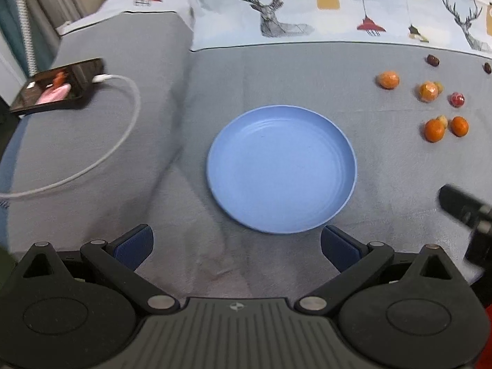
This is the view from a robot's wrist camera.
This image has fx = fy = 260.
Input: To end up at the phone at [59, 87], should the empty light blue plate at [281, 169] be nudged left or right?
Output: Left.
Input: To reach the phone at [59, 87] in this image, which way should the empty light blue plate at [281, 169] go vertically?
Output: Up.
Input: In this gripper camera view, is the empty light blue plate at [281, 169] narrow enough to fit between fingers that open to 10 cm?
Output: No.
